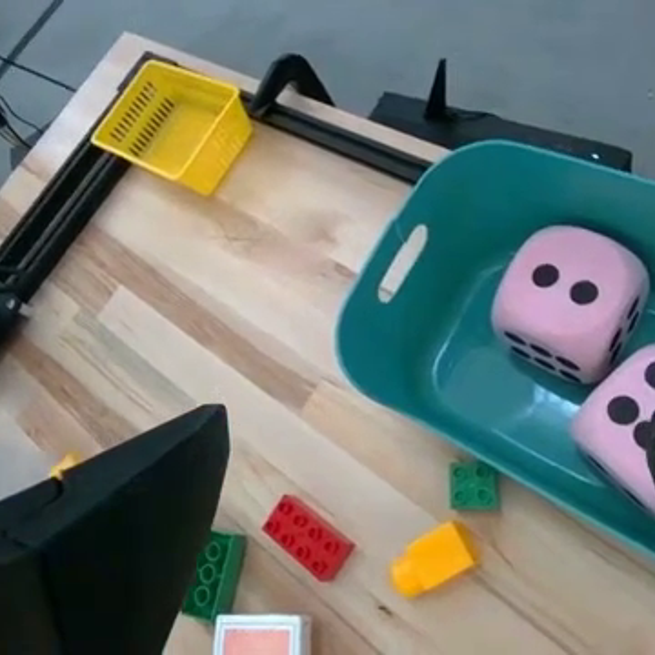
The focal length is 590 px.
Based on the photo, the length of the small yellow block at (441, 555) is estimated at 60 millimeters.
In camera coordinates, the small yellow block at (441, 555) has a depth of 390 millimeters.
